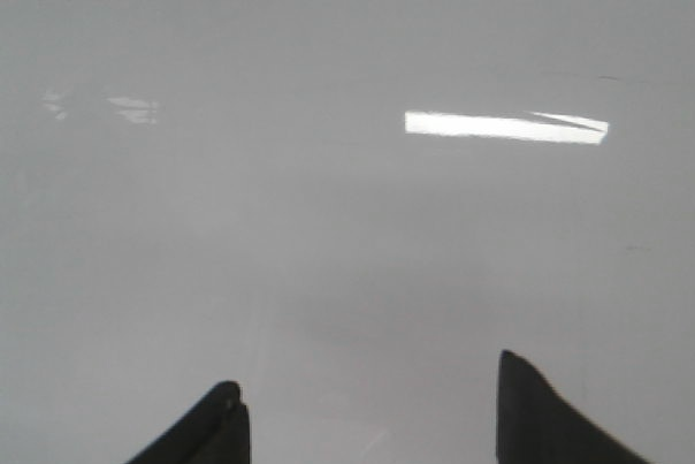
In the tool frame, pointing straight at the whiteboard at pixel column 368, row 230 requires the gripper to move down.
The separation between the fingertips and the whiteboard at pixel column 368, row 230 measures 261 millimetres.
